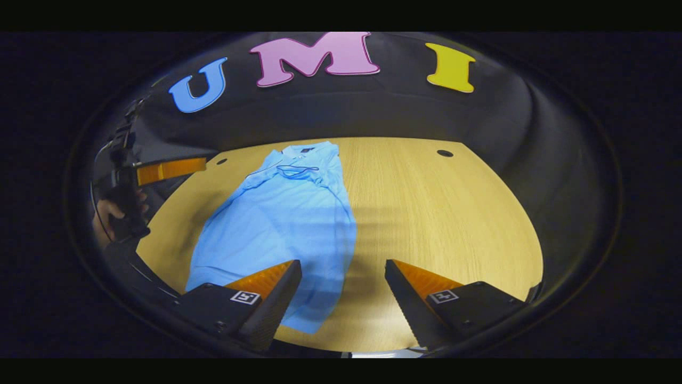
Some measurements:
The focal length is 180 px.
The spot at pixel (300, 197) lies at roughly 14.7 inches from the camera.
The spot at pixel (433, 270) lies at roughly 7.8 inches from the camera.
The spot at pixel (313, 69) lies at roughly 14.9 inches from the camera.
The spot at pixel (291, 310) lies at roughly 6.6 inches from the camera.
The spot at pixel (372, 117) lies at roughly 21.6 inches from the camera.
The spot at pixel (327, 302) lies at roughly 7.1 inches from the camera.
